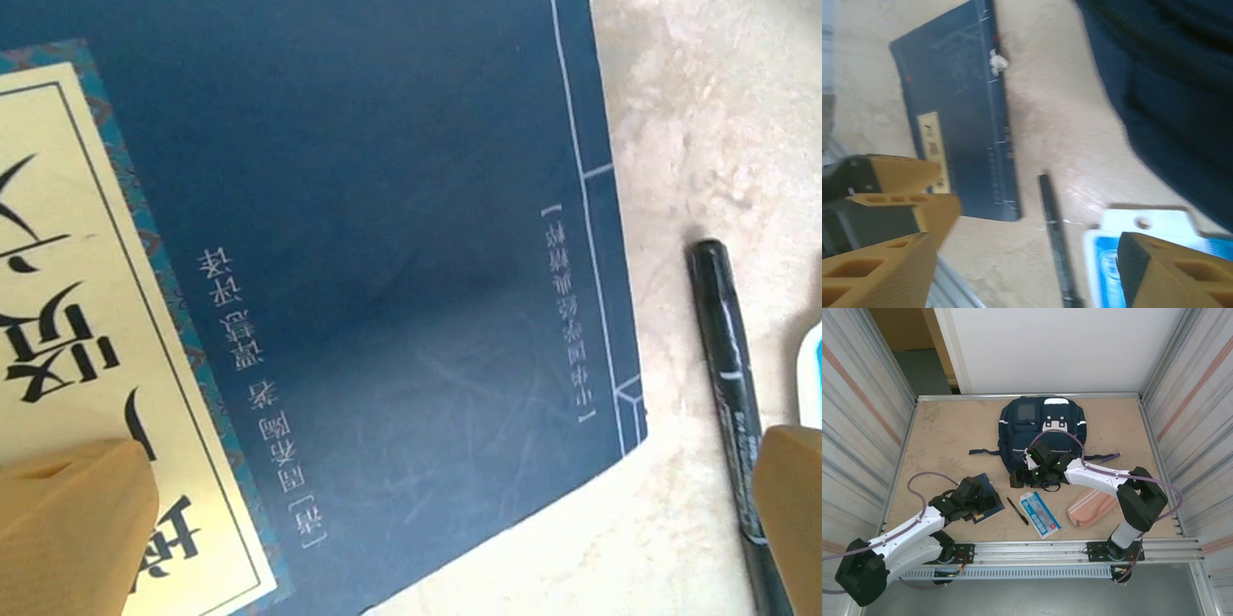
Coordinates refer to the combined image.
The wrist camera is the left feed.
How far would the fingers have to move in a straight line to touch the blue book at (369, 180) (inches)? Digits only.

2

